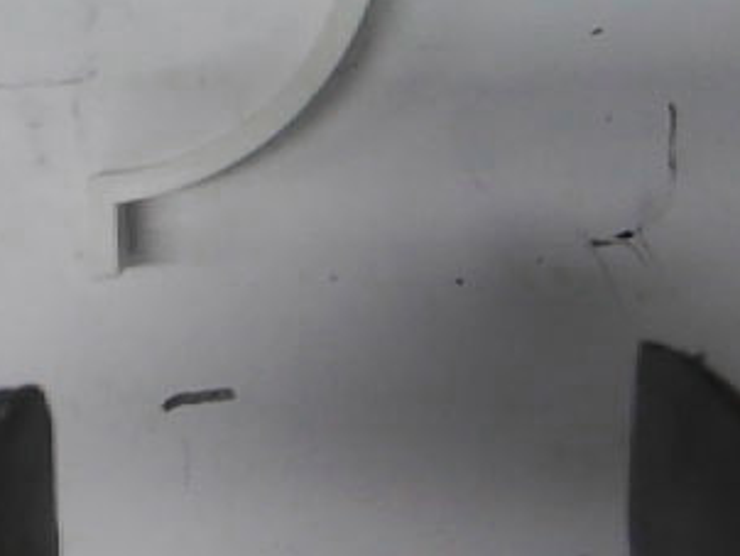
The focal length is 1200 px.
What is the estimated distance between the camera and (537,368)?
283mm

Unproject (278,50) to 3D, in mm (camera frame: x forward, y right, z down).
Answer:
(268, -21, -51)

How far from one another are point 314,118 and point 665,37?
84 mm

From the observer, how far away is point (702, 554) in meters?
0.105

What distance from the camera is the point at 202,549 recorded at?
0.915 ft

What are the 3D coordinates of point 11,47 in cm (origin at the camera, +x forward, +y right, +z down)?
(26.2, -8.0, -5.1)

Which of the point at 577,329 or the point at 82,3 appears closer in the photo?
the point at 82,3

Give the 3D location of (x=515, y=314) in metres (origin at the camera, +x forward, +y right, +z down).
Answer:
(0.282, 0.033, 0.008)

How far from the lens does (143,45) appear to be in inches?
10.43

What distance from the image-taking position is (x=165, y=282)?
271 millimetres

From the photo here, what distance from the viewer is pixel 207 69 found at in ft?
0.876

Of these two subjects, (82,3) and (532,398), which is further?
(532,398)

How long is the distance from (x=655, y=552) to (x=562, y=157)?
170 mm

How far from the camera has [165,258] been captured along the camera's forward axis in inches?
10.66

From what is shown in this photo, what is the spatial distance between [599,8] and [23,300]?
146 mm

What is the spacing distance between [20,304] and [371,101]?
9.0 cm

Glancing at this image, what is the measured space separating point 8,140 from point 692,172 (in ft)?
0.512

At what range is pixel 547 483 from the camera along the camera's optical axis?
0.287 m

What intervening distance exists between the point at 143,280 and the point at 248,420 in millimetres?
39

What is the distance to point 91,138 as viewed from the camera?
0.872 ft
